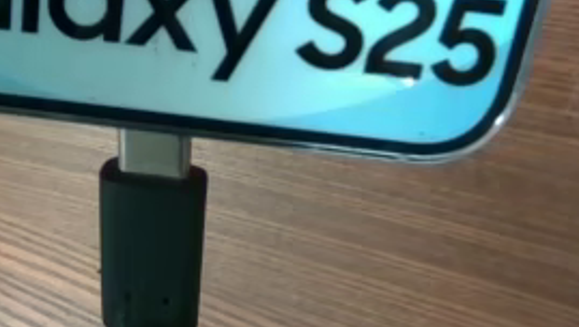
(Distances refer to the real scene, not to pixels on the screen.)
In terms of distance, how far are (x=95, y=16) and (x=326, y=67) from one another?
0.076 feet

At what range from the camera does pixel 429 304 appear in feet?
1.051

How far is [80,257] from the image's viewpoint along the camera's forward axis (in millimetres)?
368

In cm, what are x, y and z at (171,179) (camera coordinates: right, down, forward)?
(-1.4, 0.2, 8.2)

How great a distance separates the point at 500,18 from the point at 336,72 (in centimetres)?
1.6

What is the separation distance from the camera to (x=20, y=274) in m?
0.380

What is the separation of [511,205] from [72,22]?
0.895 feet

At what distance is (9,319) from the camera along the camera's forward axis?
38.1 centimetres

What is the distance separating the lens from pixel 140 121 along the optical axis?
0.070 metres

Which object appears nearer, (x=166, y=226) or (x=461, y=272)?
(x=166, y=226)

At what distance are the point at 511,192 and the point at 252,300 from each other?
0.405 ft

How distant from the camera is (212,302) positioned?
347 millimetres

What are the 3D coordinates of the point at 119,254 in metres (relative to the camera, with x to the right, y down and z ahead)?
(-0.021, 0.011, 0.084)

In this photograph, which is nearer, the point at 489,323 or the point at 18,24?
the point at 18,24

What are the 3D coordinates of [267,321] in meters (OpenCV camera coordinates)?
(-0.012, 0.074, 0.339)

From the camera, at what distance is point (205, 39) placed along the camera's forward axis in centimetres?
6.7

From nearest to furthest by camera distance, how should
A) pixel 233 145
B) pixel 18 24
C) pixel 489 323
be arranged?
pixel 18 24
pixel 489 323
pixel 233 145

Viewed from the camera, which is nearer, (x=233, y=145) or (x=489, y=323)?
(x=489, y=323)

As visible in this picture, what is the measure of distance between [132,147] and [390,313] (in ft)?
0.852

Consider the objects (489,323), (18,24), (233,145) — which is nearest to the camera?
(18,24)

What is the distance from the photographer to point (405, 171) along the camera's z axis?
32.4 cm

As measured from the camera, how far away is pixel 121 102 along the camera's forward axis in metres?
0.068

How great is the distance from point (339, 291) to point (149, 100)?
0.272 metres
